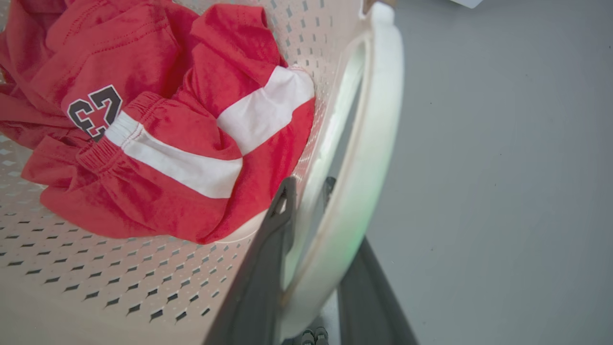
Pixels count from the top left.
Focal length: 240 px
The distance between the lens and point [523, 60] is 45.4 cm.
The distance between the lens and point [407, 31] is 43.0 cm.
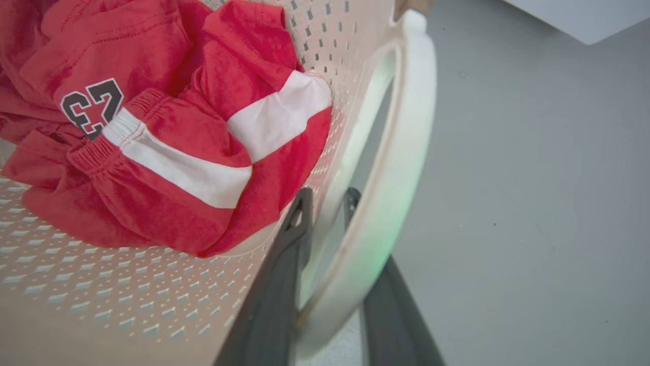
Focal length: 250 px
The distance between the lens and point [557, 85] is 25.7 cm.
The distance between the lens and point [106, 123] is 16.3 cm.
